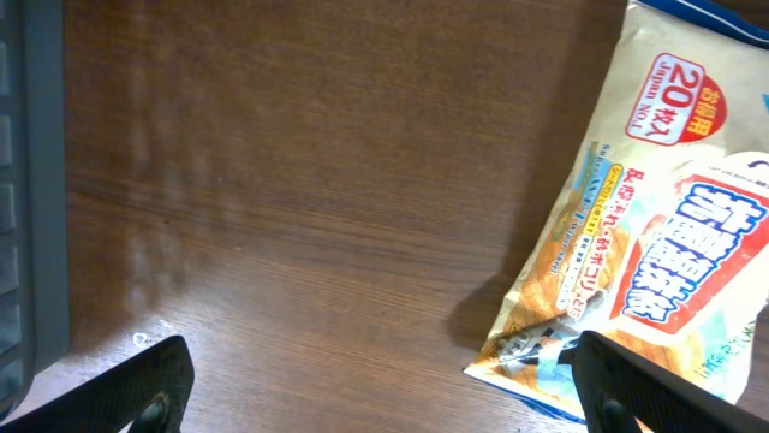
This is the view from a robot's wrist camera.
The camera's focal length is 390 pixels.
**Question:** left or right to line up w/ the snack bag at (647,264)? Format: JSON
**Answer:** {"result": "right"}

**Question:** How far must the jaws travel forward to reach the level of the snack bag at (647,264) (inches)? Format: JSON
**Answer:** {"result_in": 3.6}

